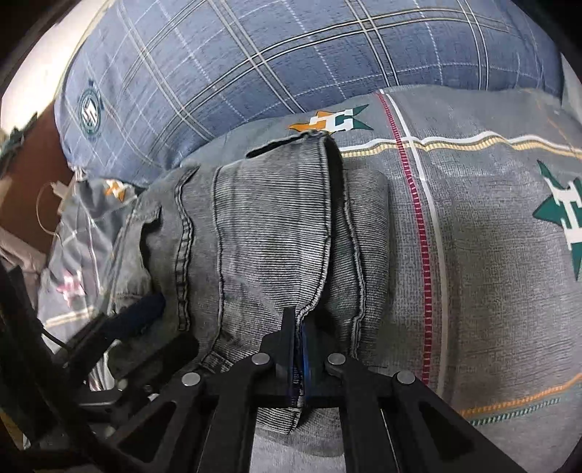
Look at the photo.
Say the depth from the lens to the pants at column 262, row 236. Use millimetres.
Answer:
121mm
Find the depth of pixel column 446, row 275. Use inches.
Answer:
4.4in
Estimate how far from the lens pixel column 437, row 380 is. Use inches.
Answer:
3.8in
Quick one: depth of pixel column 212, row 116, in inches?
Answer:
11.7in
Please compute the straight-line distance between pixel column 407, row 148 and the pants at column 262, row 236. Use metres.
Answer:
0.141m
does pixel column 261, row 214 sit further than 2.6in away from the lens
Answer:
Yes
